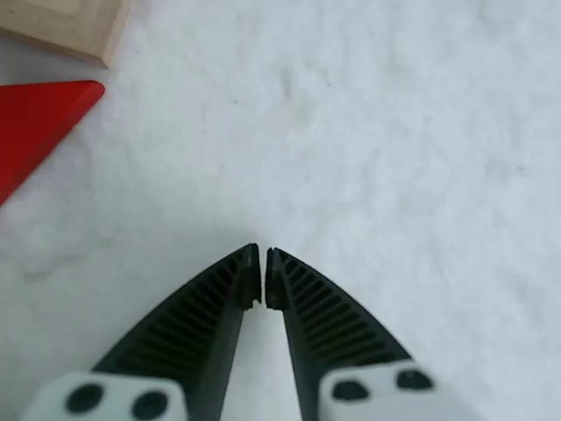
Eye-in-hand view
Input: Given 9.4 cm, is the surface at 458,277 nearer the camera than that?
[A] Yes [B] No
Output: [B] No
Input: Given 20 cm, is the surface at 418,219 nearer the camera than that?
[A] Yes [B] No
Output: [A] Yes
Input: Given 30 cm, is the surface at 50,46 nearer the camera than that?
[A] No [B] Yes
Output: [B] Yes
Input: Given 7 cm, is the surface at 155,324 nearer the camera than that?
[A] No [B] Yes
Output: [A] No
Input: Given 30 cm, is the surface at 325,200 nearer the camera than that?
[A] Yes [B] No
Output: [A] Yes
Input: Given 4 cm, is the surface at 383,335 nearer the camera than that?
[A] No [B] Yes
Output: [A] No
